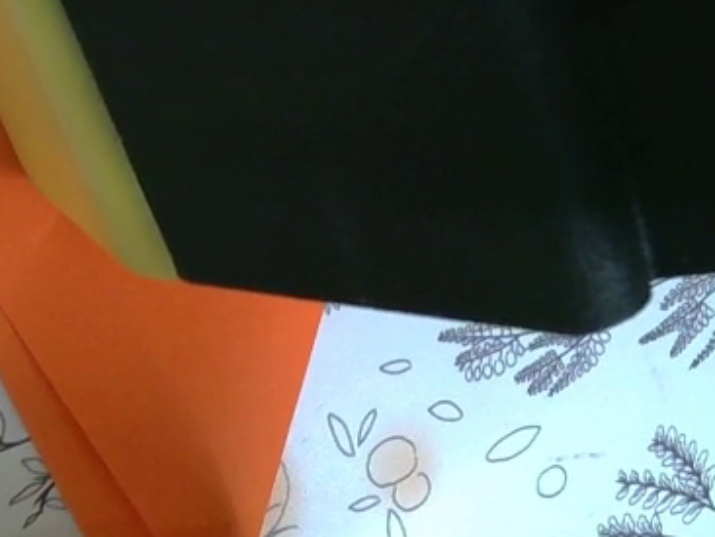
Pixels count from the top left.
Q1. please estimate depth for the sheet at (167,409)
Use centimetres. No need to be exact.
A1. 10 centimetres, roughly.

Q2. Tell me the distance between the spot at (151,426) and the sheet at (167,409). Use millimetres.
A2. Straight line: 3 millimetres.

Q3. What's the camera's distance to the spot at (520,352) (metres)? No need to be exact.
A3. Maybe 0.13 metres.

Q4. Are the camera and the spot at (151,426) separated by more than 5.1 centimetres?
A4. Yes

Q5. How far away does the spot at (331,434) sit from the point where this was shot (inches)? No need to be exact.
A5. I'd estimate 4 inches.

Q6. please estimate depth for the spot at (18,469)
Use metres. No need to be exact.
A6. 0.09 metres from the camera.

